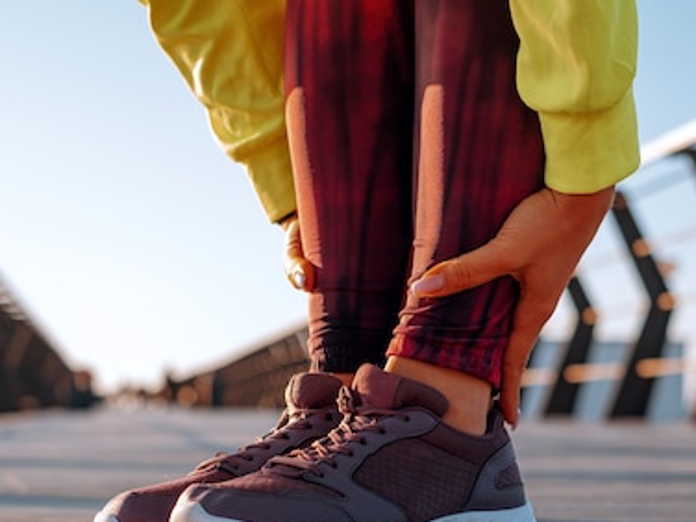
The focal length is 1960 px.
Prompt: The yellow sleeve cuff at column 591, row 147 to point column 478, row 513, how far (feet)?
Response: 1.0 feet

Prompt: Estimate the distance from the camera to the yellow sleeve cuff at column 591, row 147. In feet, please.
Response: 5.1 feet

Prompt: depth of the sneaker at column 371, row 493
In feet, please.
Response: 5.1 feet

Prompt: What is the distance between point column 595, row 87 and point column 422, row 521, measured point to point (feet)?
Response: 1.2 feet

Prompt: distance from camera to point column 422, row 521 (feet)?
Response: 5.1 feet

